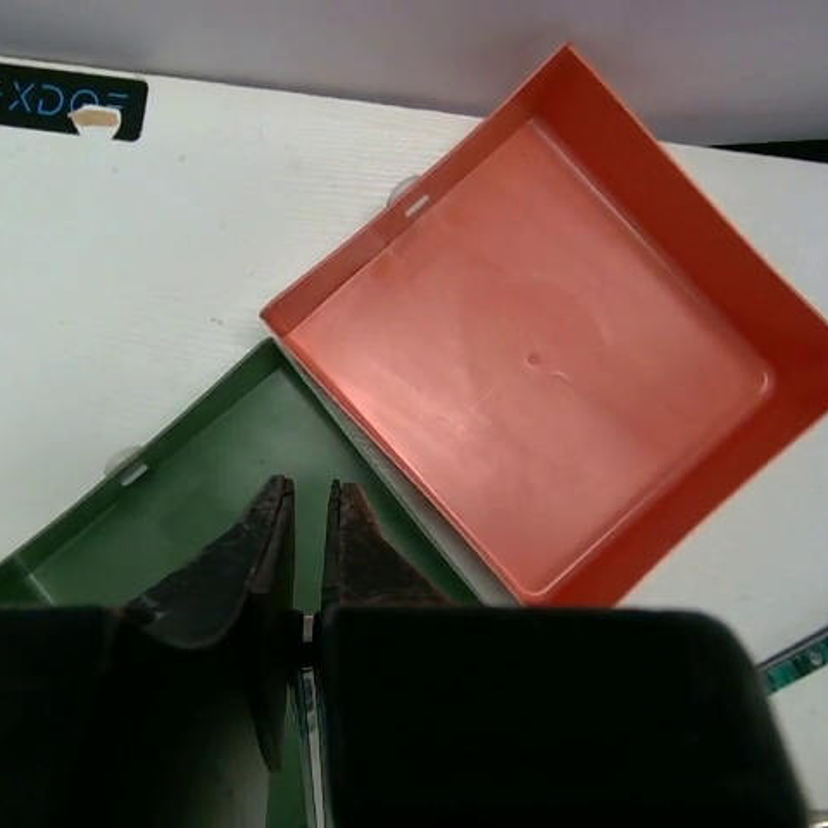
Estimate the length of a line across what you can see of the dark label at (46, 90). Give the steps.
Real span: about 3.4 cm
Edges: (42, 129), (49, 69)
Span in the image = sqrt((49 - 42)^2 + (129 - 69)^2) = 60 px
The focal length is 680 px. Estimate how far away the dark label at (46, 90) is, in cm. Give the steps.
Distance = focal length * real span / span in the image = 680 * 3.4 / 60 = 38.5 cm
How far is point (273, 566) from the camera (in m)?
0.095
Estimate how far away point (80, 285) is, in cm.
36.2
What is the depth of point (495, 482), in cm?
34.9
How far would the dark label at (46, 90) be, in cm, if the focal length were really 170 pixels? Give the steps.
Distance = focal length * real span / span in the image = 170 * 3.4 / 60 = 9.6 cm
